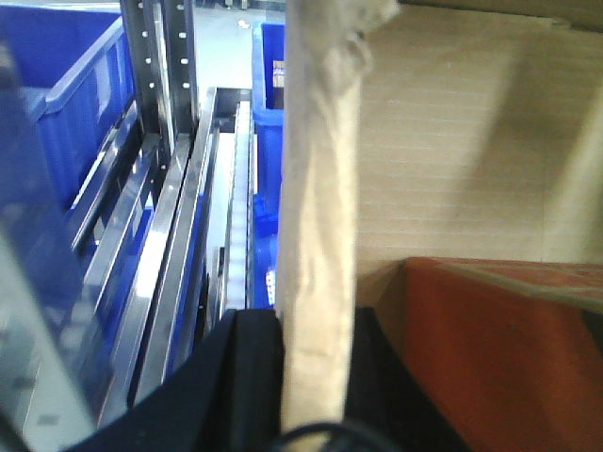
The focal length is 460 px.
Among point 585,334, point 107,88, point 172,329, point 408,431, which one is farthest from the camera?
point 107,88

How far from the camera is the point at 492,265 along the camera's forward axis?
236 mm

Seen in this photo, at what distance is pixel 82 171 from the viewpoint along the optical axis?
2.359 ft

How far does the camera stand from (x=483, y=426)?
203mm

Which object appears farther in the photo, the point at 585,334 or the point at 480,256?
the point at 480,256

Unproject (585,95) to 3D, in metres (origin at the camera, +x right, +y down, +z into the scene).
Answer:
(0.180, -0.067, 0.285)

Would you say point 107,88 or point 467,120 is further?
point 107,88

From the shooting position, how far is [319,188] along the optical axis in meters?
0.078

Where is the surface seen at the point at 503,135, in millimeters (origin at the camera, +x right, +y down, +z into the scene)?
(126, -42, 276)

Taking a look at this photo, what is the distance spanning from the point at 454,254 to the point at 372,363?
20.2 centimetres

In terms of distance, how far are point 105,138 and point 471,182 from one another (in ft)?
2.337

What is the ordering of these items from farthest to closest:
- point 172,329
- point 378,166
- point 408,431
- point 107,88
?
1. point 107,88
2. point 172,329
3. point 378,166
4. point 408,431

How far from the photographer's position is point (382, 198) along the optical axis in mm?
270

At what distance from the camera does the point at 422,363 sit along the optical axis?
0.252 metres

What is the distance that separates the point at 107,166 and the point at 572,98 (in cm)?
68.3

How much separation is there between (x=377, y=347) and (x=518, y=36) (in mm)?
251

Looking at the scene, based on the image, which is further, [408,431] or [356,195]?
[356,195]

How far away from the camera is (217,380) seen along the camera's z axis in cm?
8.3

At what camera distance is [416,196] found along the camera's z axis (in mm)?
270

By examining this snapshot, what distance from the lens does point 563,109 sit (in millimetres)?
283

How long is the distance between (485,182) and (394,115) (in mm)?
67

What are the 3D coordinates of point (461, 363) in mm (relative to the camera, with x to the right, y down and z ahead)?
(81, 74, 221)
